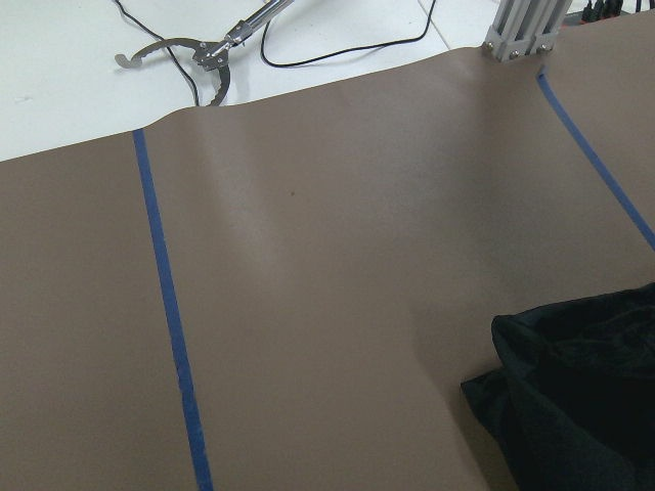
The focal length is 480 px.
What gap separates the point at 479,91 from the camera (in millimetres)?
475

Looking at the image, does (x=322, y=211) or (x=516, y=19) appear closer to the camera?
(x=322, y=211)

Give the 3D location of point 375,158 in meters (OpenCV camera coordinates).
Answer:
(0.043, -0.083, 0.439)

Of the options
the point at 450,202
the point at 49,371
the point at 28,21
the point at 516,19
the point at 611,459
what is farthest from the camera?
the point at 28,21

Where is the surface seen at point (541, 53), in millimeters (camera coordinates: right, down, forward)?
(223, -203, 496)

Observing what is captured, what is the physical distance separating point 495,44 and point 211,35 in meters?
0.389

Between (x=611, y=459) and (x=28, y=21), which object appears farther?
(x=28, y=21)

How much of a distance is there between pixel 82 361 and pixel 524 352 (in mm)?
322

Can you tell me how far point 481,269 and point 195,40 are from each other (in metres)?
0.477

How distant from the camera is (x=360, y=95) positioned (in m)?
0.473

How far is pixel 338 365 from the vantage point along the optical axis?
35.2cm

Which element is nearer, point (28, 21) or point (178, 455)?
point (178, 455)

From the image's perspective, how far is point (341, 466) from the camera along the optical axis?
32.1cm

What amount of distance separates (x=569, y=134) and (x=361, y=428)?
334mm

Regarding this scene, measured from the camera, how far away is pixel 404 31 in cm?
67.1

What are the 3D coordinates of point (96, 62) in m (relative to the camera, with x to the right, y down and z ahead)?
(-0.309, -0.248, 0.635)

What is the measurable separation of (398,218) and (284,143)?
13.0cm

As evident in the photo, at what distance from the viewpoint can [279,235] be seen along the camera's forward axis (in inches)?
15.80

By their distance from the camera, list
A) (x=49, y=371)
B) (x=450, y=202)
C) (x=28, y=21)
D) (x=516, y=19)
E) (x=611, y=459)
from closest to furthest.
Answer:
(x=611, y=459) → (x=49, y=371) → (x=450, y=202) → (x=516, y=19) → (x=28, y=21)

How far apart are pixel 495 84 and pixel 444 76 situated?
51mm

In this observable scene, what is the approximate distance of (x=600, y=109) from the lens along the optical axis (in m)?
0.466

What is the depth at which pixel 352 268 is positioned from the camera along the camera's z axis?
1.274 feet

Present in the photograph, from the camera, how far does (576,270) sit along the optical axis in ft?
1.276
